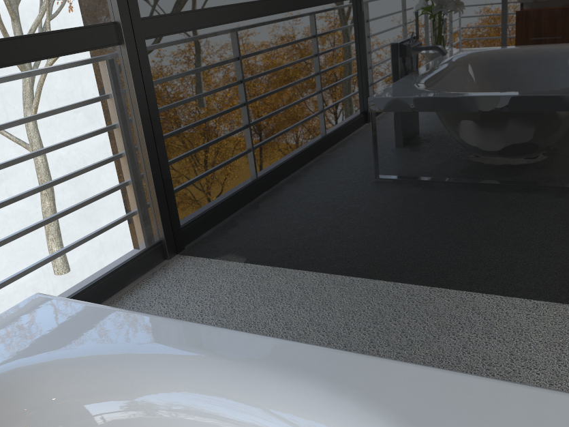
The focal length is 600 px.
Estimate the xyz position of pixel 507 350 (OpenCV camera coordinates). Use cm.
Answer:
(71, 43, 189)

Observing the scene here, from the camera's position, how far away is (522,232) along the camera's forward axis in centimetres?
208

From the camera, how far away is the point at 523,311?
82.3 inches

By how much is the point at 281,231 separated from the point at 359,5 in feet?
3.20

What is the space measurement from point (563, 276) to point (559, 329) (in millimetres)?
205

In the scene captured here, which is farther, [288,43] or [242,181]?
[242,181]

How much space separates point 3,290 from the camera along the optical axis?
366cm

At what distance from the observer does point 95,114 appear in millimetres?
4286

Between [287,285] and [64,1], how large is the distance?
17765 millimetres

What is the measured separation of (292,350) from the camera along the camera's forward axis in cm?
115

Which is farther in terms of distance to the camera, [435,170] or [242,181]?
[242,181]

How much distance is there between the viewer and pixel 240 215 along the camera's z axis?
104 inches

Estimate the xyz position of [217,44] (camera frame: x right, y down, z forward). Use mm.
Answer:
(-265, -663, 2385)

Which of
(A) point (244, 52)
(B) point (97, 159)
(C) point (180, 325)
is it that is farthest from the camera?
(B) point (97, 159)

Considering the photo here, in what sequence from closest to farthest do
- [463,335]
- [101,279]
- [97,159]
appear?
[463,335]
[101,279]
[97,159]

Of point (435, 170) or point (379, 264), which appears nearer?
point (435, 170)

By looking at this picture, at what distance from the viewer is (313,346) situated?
115cm

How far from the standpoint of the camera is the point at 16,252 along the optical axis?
3715mm

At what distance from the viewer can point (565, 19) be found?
5.85 ft

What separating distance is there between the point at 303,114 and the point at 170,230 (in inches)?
36.8

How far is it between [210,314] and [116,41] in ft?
3.87

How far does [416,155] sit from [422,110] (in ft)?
0.54

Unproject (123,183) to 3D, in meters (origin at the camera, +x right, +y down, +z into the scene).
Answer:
(-1.73, -0.33, 6.57)
